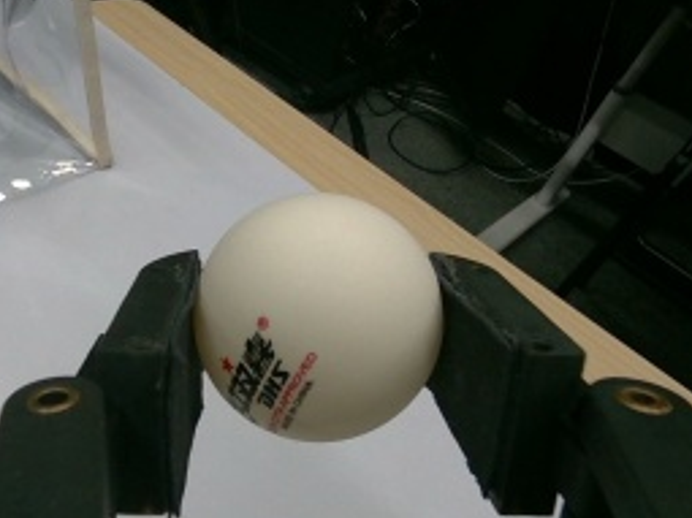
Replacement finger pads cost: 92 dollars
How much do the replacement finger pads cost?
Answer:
The replacement finger pads cost 92 dollars.
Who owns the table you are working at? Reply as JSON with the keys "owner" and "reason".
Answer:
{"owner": null, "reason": "I can't tell who owns the table from a photo."}
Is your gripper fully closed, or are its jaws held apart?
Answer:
My jaws are held apart, partly open around what's between them.
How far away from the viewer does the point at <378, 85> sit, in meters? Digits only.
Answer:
1.90
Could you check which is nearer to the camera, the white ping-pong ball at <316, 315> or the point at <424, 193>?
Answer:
white ping-pong ball at <316, 315>
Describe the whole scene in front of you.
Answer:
My two dark gripper fingers are holding a white ball with black and red printing on it, above a white surface with a light wooden edge. At the upper left there is something clear and shiny with a pale strip along its side. Beyond the table, the dark floor has loose cables and a pale metal stand or leg on it.
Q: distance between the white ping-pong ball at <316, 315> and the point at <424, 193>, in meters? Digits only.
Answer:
1.56
